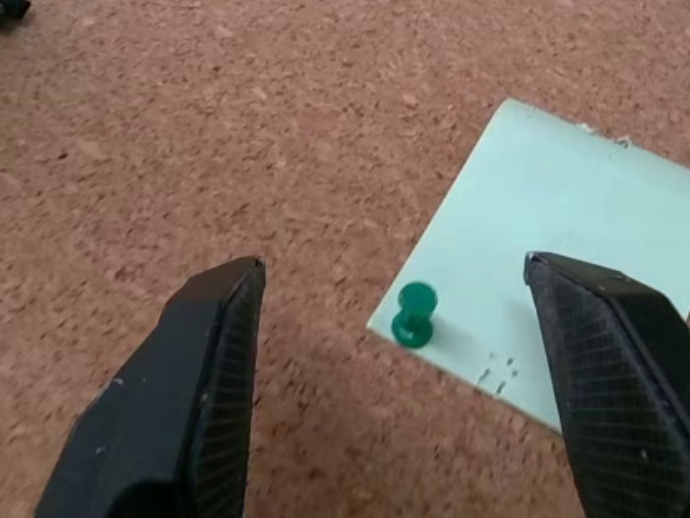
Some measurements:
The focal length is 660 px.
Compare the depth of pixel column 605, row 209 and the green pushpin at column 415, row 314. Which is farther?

pixel column 605, row 209

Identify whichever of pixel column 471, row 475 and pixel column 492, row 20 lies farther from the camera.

pixel column 492, row 20

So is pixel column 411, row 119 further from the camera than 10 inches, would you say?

No.

